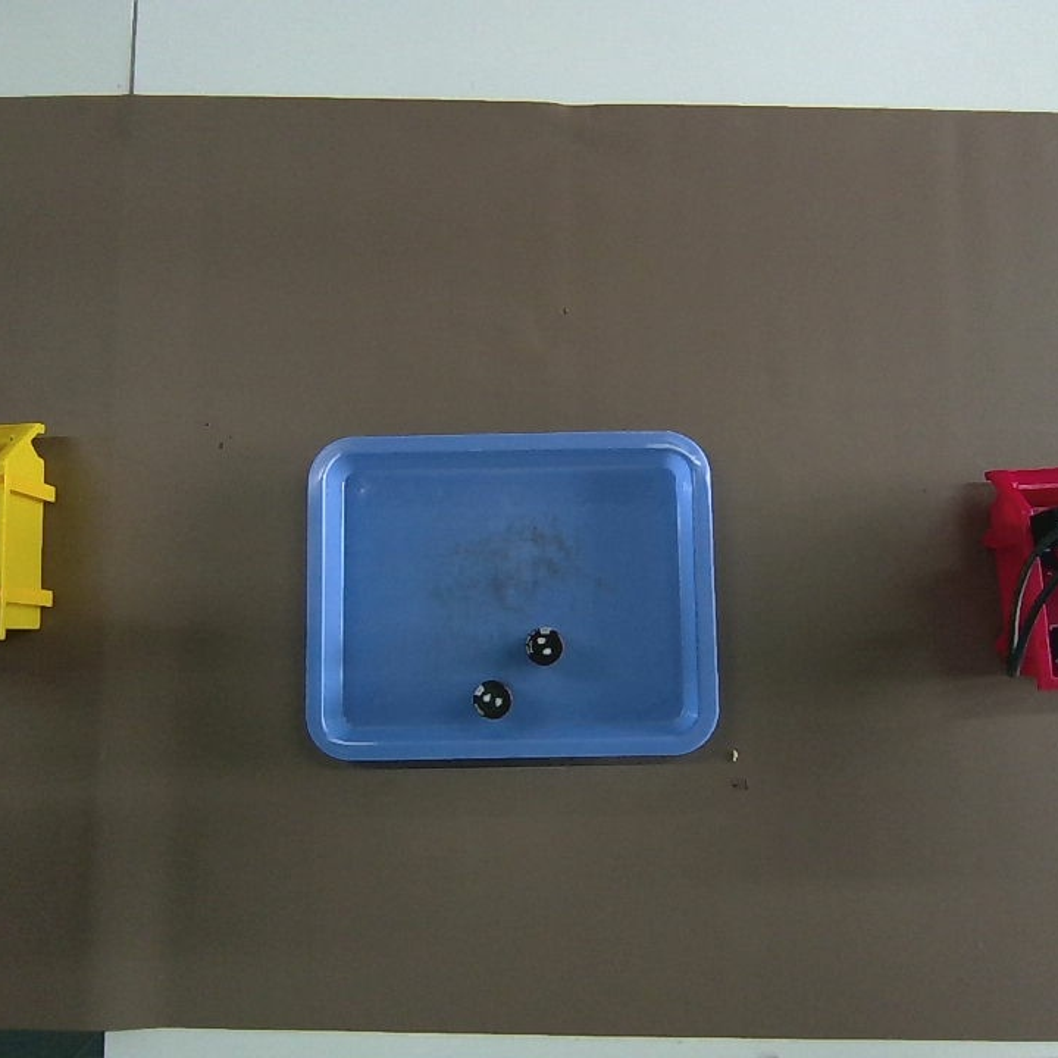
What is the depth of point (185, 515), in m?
0.857
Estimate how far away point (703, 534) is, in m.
0.835
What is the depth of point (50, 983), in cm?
81.1
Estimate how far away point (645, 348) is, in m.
0.878
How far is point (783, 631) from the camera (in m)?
0.847
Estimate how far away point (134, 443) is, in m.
0.858
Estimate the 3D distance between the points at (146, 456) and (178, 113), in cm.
30.9
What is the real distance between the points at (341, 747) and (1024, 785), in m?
0.563
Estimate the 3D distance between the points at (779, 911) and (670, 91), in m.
0.714
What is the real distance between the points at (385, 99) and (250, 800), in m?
0.622
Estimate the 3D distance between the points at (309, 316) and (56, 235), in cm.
23.4
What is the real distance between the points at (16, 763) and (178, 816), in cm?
14.1
